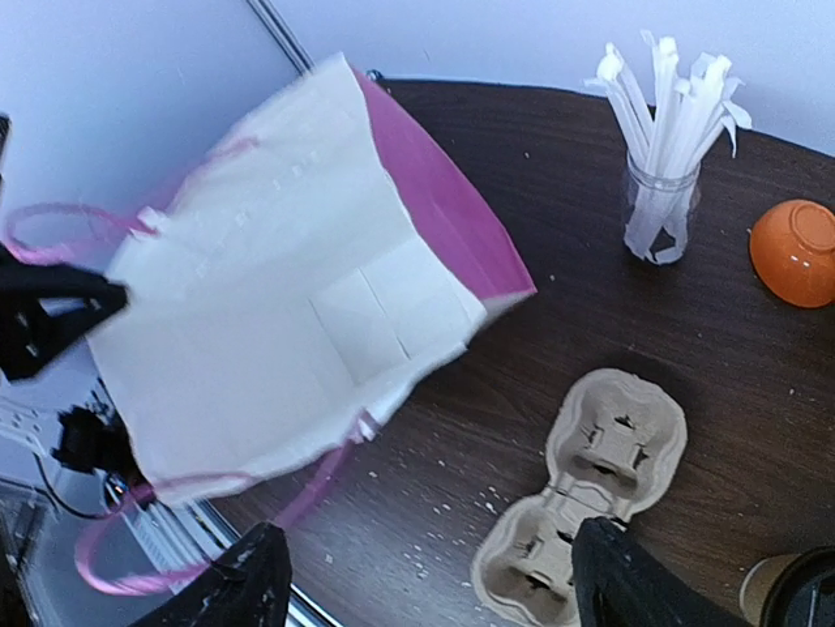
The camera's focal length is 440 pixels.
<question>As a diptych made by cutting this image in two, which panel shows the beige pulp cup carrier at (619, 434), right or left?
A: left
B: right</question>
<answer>B: right</answer>
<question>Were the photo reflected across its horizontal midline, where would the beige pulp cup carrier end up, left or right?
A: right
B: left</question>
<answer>A: right</answer>
